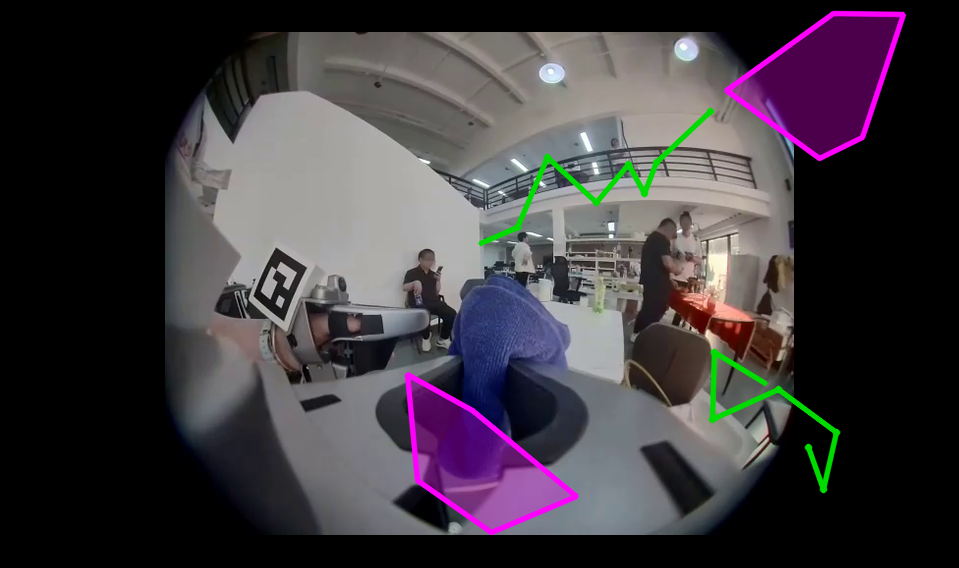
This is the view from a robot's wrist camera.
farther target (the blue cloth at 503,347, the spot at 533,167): the spot at 533,167
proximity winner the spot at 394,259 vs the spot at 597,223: the spot at 394,259
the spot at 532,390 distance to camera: 0.07 m
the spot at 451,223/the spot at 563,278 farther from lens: the spot at 563,278
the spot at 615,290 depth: 3.09 m
